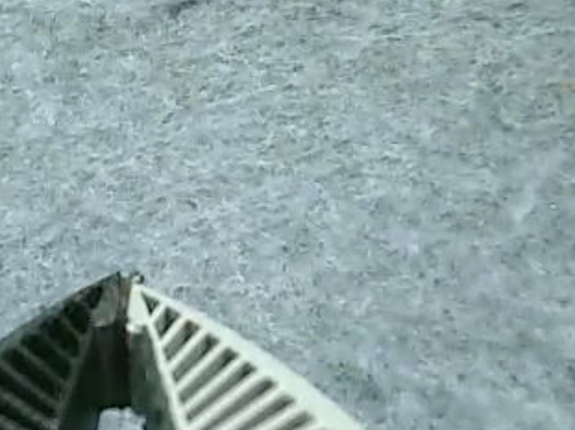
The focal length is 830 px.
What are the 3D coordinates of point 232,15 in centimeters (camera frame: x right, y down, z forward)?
(-1.3, -4.8, 19.7)

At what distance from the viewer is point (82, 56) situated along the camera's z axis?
197 mm

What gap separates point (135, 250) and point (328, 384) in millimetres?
49

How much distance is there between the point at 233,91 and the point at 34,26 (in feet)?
0.181

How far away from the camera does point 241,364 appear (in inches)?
4.08

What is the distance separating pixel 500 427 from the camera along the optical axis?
0.539 ft

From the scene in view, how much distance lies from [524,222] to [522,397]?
34 millimetres

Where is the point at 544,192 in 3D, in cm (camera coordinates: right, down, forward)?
(5.1, -0.5, 17.8)

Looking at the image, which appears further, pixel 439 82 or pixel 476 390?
pixel 439 82

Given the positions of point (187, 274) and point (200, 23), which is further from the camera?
point (200, 23)

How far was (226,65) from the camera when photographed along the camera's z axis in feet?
0.633

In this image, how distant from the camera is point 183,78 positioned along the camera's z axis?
0.632ft

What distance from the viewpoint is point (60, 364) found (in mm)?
107

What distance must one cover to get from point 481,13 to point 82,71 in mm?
93

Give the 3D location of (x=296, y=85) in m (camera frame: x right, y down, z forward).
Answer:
(0.002, -0.029, 0.190)

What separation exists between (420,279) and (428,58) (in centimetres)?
5.1

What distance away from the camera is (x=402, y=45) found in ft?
0.628

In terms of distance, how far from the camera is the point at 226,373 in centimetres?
10.2

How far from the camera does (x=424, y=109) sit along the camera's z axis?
186 millimetres

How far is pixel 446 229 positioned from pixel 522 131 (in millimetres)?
27

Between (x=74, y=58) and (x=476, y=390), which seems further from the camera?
(x=74, y=58)
